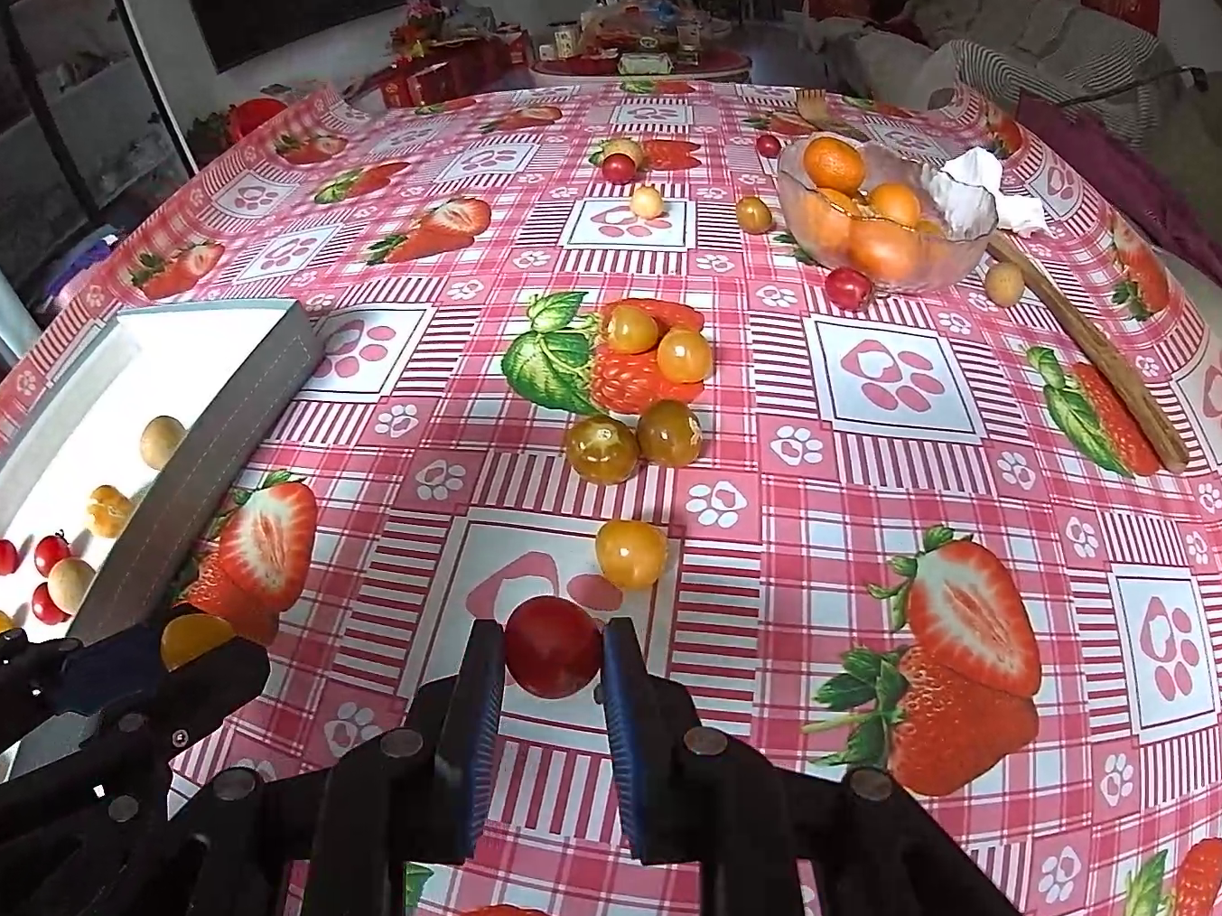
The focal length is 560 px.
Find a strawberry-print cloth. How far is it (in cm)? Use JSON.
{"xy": [856, 433], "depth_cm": 18.4}
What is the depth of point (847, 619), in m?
0.145
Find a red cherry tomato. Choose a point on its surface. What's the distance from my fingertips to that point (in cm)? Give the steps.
Where the fingertips would meet: pixel (553, 651), depth ≈ 12.9 cm
Red cherry tomato: pixel (550, 637), depth ≈ 11.3 cm
Ahead = object depth - fingertip depth = 11.3 - 12.9 = -1.6 cm
Right of the fingertips ≈ -0.1 cm
Down from the fingertips ≈ -0.8 cm
Total distance = √(ahead² + right² + down²) = √((-1.6)² + (-0.1)² + (-0.8)²) = 1.8 cm
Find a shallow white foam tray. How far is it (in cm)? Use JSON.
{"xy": [108, 392], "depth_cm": 29.0}
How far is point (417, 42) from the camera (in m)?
2.473
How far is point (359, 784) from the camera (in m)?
0.066
